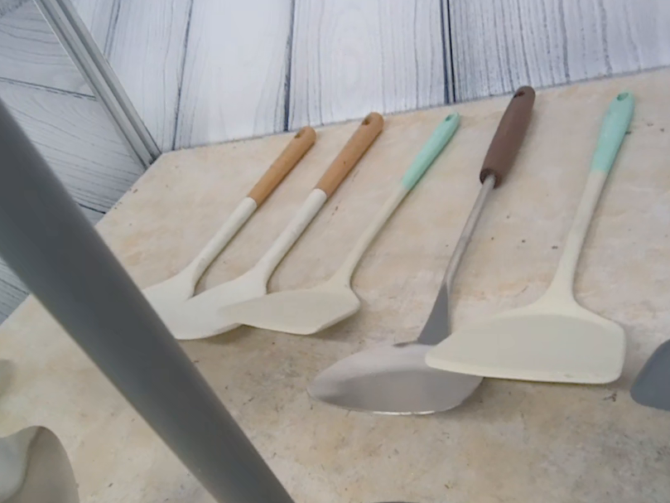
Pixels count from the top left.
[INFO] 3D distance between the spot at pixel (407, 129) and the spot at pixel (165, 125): 0.422 m
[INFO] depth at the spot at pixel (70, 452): 0.405 m
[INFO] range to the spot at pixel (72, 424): 0.431 m
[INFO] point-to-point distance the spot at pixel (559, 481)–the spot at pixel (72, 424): 0.369 m
